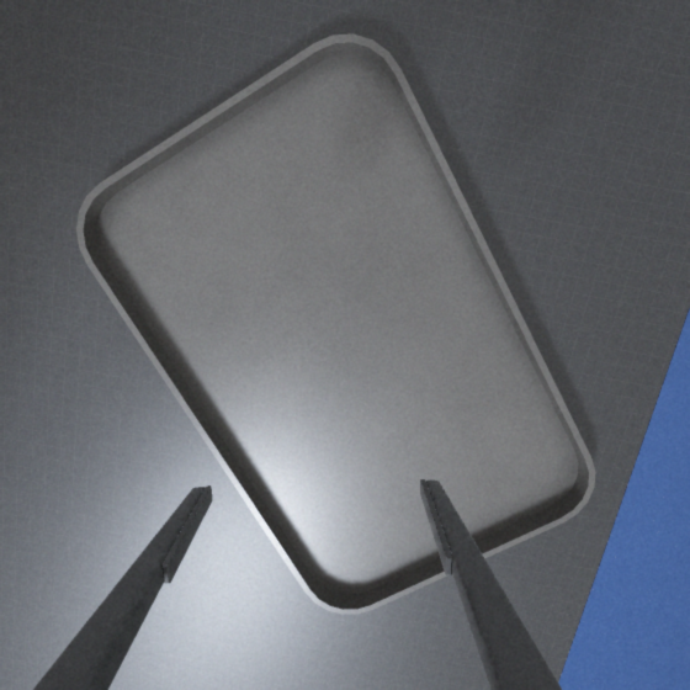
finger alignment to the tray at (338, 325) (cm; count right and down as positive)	[1, -3]
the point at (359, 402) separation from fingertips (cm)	12
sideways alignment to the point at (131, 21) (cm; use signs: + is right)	-10
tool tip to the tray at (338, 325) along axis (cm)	12
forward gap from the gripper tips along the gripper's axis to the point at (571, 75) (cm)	12
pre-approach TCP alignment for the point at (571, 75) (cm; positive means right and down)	[12, -15]
